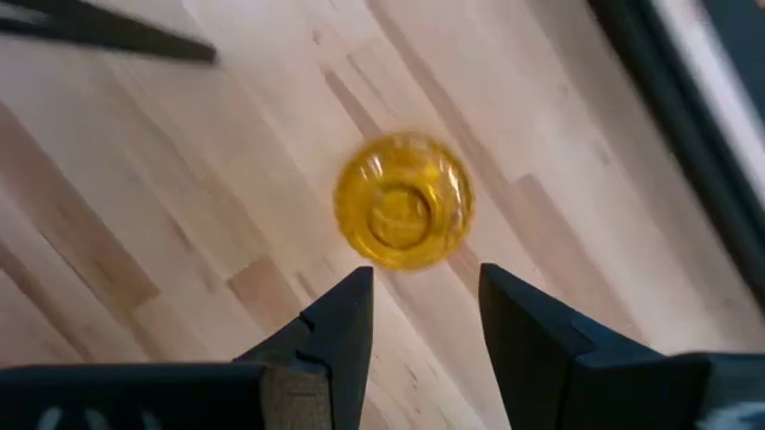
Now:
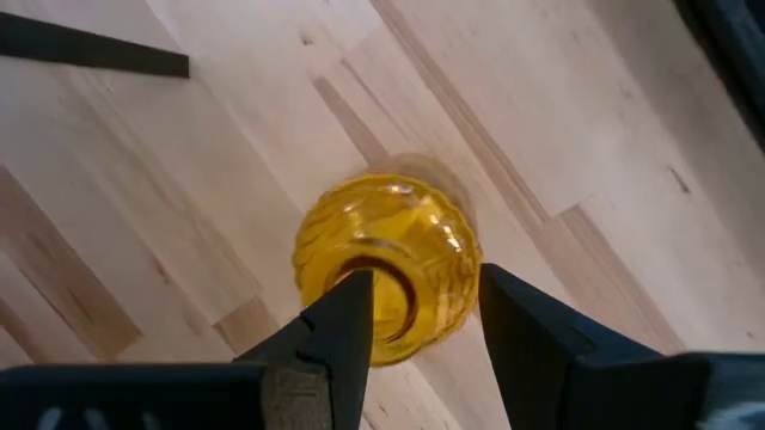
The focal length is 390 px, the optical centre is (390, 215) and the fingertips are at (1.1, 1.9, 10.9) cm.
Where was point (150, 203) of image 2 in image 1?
[173, 174]
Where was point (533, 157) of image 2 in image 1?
[496, 135]
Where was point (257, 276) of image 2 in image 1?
[267, 236]
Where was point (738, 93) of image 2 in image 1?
[641, 91]
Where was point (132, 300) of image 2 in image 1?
[150, 260]
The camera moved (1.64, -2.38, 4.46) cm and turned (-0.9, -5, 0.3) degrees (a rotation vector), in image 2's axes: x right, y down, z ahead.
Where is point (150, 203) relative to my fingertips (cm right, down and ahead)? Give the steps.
Same point in image 1: (173, 174)
Lens distortion: small
Without the rotation = (173, 174) rotated by (0.9, 5, -0.3) degrees = (215, 171)
Disparity in x = 215 - 150 = 65 px
Pixels from centre = 215 - 390 = -175 px
Depth = (focal length × move right - pixels from centre × move ahead) / disparity = (390 × 1.64 - (-175) × 4.46) / 65 = (639.6 - (-780.5)) / 65 = 1420.1 / 65 = 21.8 cm
Right of the camera ≈ -13.6 cm
Down from the camera ≈ -0.7 cm
From the fingertips = (right, down, depth) - fingertips = (-13.6, -0.7, 21.8) - (1.1, 1.9, 10.9) = (-14.7, -2.6, 10.9) cm
Would the fingertips close on that exact spot? no
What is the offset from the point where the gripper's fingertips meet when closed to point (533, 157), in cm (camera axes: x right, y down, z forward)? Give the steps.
Same point in image 1: (496, 135)
Lens distortion: small
Without the rotation = (496, 135) rotated by (0.9, 5, -0.3) degrees = (534, 126)
Disparity in y = 126 - 157 = -31 px
Pixels from centre = 126 - 215 = -89 px
Depth = (focal length × move down - pixels from centre × move ahead) / disparity = (390 × (-2.38) - (-89) × 4.46) / (-31) = (-928.2 - (-396.94)) / (-31) = -531.26 / (-31) = 17.1 cm
Right of the camera = (x - centre x) × depth / focal length = (533 - 390) × 17.1 / 390 = 6.3 cm
Down from the camera = (y - centre y) × depth / focal length = (157 - 215) × 17.1 / 390 = -2.5 cm
From the fingertips = (right, down, depth) - fingertips = (6.3, -2.5, 17.1) - (1.1, 1.9, 10.9) = (5.2, -4.4, 6.2) cm
Would the fingertips close on that exact spot? no
